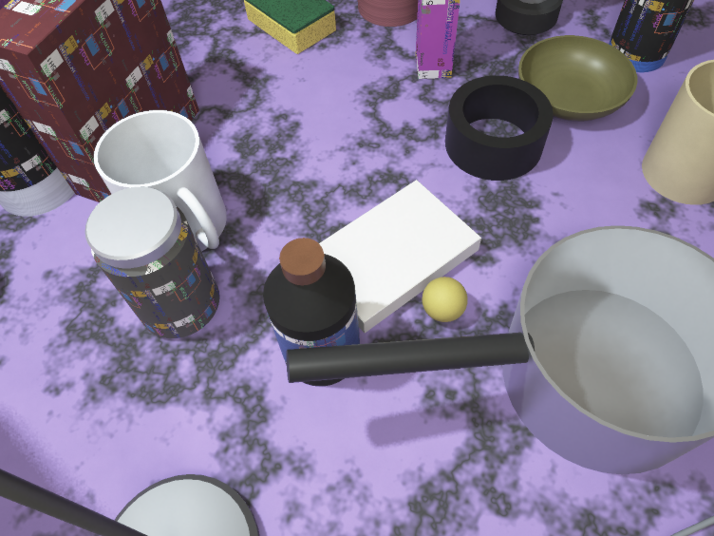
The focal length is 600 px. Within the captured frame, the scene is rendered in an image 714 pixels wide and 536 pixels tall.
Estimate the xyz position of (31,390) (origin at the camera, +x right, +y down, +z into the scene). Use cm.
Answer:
(-28.0, 10.5, 51.9)

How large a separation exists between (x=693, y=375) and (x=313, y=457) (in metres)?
0.320

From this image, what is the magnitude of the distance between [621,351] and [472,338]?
0.174 meters

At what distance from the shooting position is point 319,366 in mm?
390

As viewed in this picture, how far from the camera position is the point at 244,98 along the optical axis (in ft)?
2.305

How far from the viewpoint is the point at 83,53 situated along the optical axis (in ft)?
1.664

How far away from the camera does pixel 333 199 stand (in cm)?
61.7

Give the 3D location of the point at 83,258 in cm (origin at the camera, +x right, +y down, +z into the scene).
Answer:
(-26.9, -1.0, 59.1)

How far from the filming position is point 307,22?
2.353ft

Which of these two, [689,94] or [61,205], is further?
[61,205]

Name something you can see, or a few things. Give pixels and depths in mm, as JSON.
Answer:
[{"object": "bottle", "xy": [311, 300], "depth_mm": 412}, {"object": "jar", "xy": [153, 260], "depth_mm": 441}, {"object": "mug", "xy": [158, 158], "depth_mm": 588}]

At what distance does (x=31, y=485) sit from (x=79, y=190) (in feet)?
1.383

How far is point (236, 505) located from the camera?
444 mm

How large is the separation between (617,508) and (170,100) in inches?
22.22

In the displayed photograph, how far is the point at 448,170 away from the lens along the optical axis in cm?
63.1

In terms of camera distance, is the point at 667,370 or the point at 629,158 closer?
the point at 667,370

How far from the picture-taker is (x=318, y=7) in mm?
732

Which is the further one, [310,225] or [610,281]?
[310,225]
